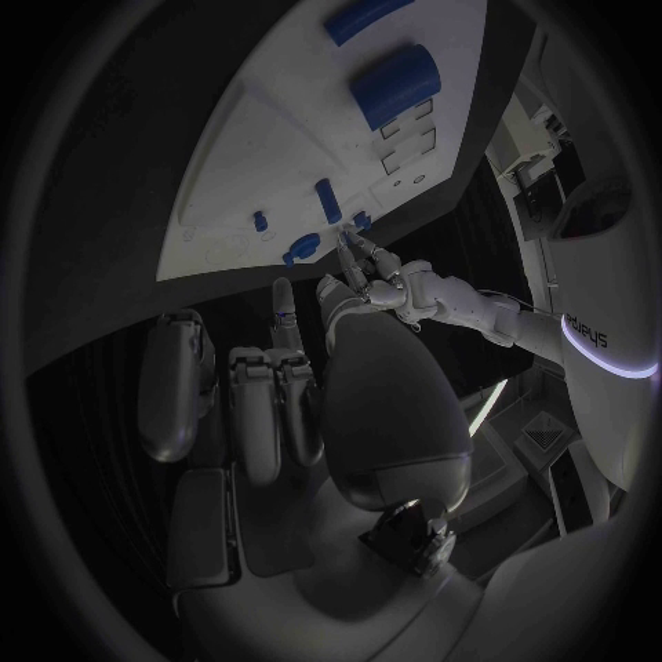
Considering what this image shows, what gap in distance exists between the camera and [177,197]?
109 millimetres

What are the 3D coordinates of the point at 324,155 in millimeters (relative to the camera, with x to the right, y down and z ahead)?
(-2, -124, 136)

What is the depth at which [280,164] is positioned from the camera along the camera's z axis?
12.4 centimetres

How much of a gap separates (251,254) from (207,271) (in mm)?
72

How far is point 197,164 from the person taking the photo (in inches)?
3.58

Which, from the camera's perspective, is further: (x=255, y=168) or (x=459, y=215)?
(x=459, y=215)

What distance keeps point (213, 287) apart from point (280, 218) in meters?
0.191

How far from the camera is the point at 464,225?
3.481ft

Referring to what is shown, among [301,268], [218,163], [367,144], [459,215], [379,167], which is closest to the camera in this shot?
[218,163]

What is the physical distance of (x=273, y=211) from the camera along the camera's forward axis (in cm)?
18.2

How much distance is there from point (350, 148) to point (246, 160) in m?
0.111

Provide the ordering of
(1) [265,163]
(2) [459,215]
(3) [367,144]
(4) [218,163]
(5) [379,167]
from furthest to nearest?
(2) [459,215], (5) [379,167], (3) [367,144], (1) [265,163], (4) [218,163]

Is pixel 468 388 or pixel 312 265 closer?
pixel 312 265

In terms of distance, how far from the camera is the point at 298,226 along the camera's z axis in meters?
0.256

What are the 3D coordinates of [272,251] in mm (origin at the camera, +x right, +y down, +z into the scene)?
(-94, -109, 302)

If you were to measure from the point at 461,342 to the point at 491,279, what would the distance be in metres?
0.458

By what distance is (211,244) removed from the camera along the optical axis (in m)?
0.189

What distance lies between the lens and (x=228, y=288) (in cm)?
35.3

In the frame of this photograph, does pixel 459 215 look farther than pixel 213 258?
Yes

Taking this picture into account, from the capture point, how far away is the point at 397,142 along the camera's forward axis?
14.4 cm

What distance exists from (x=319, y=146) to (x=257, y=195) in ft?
0.209

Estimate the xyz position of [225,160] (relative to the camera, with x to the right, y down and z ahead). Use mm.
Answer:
(-68, -91, 94)

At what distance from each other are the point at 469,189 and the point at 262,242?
1522 mm
